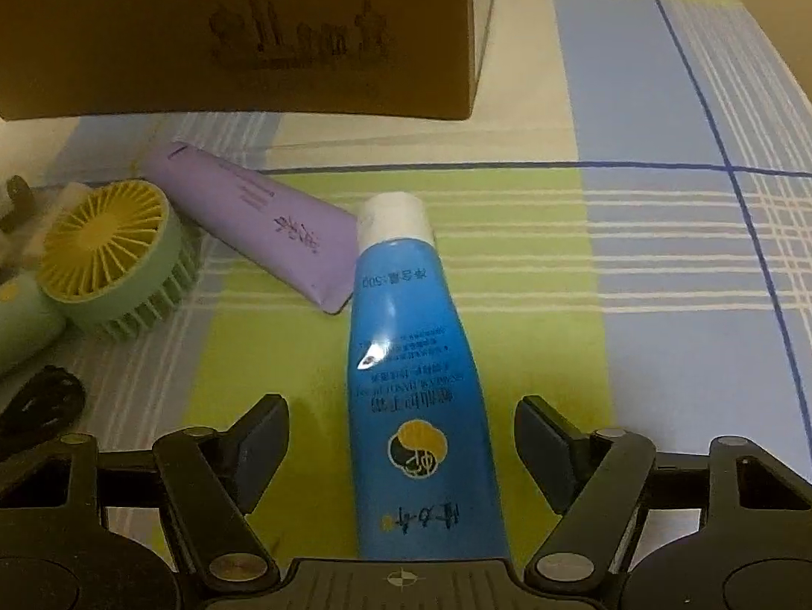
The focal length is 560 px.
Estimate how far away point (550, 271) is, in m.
0.206
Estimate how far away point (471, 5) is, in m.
0.214
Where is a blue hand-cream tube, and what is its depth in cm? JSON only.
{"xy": [424, 479], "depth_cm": 15.7}
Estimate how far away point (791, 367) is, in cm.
16.7
